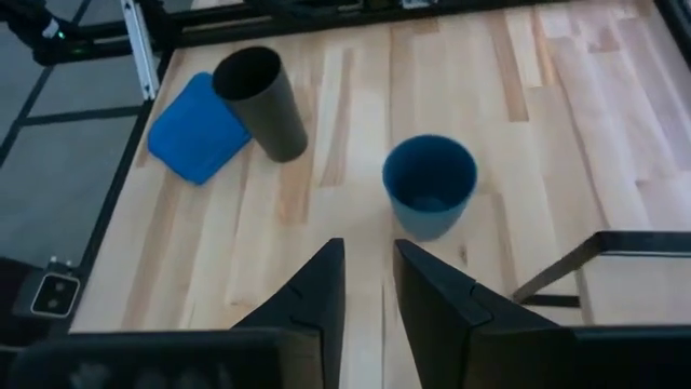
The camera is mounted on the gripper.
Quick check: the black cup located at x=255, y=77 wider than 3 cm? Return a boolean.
true
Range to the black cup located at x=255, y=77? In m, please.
0.397 m
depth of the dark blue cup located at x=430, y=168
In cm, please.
35.4 cm
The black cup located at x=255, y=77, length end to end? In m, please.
0.136 m
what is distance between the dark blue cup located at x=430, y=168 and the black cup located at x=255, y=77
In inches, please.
8.6 in
